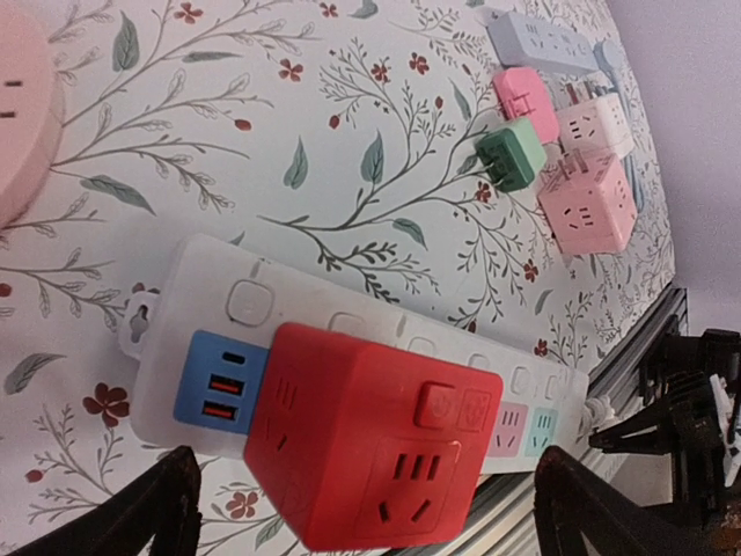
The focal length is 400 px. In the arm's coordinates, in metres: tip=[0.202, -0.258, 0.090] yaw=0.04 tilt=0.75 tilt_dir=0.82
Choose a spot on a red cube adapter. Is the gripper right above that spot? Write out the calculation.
Red cube adapter: pixel (372, 433)
Going straight down, the gripper lands at: (368, 477)
Offset right in the picture ≈ 0.002 m
Offset up in the picture ≈ 0.013 m
Picture right, in the arm's axes = (cos(yaw), sin(yaw)) = (cos(0.04), sin(0.04)) = (0.999, 0.040)
Picture up, in the arm's axes = (-sin(yaw), cos(yaw)) = (-0.040, 0.999)
Move = offset right · picture right + offset up · picture up = 0.002 · (0.999, 0.040) + 0.013 · (-0.040, 0.999) = (0.001, 0.013) m
Target = tip + move = (0.202, -0.258) + (0.001, 0.013) = (0.203, -0.245) m
Length of the move = √(0.001² + 0.013²) = 0.013 m
Lined up (within 0.02 m)? 0.013 < 0.02, so yes
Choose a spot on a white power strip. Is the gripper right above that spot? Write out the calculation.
White power strip: pixel (225, 290)
Going straight down, the gripper lands at: (368, 477)
Offset right in the picture ≈ -0.021 m
Offset up in the picture ≈ 0.049 m
Picture right, in the arm's axes = (cos(yaw), sin(yaw)) = (cos(0.04), sin(0.04)) = (0.999, 0.040)
Picture up, in the arm's axes = (-sin(yaw), cos(yaw)) = (-0.040, 0.999)
Move = offset right · picture right + offset up · picture up = -0.021 · (0.999, 0.040) + 0.049 · (-0.040, 0.999) = (-0.023, 0.048) m
Target = tip + move = (0.202, -0.258) + (-0.023, 0.048) = (0.179, -0.210) m
Length of the move = √((-0.023)² + 0.048²) = 0.053 m
Lined up (within 0.02 m)? 0.053 ≥ 0.02, so no
